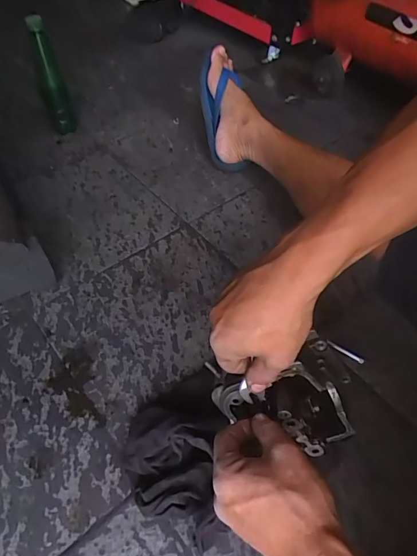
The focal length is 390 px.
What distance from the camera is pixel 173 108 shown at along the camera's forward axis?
3.317 ft

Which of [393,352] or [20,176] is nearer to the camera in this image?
[393,352]

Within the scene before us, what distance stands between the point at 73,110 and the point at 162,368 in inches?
26.39

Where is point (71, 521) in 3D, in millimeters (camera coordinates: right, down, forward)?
(-148, 264, 425)

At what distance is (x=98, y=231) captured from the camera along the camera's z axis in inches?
27.20

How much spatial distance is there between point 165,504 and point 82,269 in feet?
1.227

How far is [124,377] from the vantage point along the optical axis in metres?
0.526

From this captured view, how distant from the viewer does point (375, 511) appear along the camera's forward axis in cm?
44.3

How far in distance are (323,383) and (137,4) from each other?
5.451 ft

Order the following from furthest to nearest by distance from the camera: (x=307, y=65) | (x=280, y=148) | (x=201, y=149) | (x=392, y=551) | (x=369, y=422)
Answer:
(x=307, y=65), (x=201, y=149), (x=280, y=148), (x=369, y=422), (x=392, y=551)

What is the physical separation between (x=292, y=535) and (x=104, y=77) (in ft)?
3.617

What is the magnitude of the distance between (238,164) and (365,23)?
39.8cm

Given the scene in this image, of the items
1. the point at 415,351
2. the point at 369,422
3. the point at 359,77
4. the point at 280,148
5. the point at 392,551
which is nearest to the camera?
the point at 392,551

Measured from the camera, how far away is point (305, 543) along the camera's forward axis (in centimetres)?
26.1

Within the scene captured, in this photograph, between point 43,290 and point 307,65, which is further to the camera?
point 307,65

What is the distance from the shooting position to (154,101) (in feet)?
3.334

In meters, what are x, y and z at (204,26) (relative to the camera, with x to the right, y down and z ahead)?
(-0.013, -0.787, 1.223)

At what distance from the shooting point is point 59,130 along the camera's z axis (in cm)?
88.5

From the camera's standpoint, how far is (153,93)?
40.40 inches

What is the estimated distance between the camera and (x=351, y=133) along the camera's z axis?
91.3 centimetres

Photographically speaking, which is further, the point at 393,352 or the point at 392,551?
the point at 393,352

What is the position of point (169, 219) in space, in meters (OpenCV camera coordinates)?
(-0.071, -0.107, 0.711)

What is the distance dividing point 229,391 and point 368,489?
0.711ft
